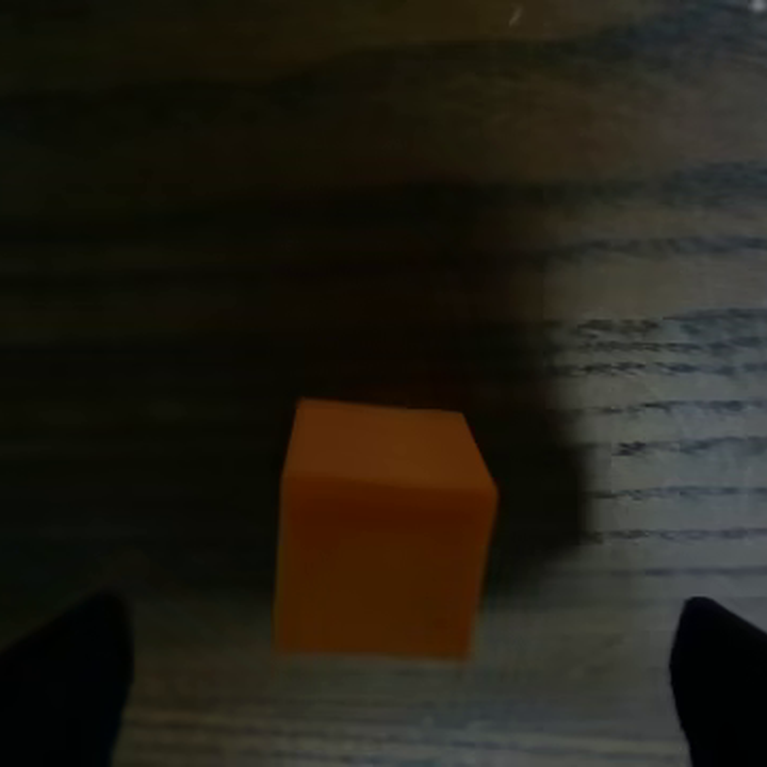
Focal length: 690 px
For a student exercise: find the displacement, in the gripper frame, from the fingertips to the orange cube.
Left: 0.000 m, up: 0.029 m, back: 0.005 m

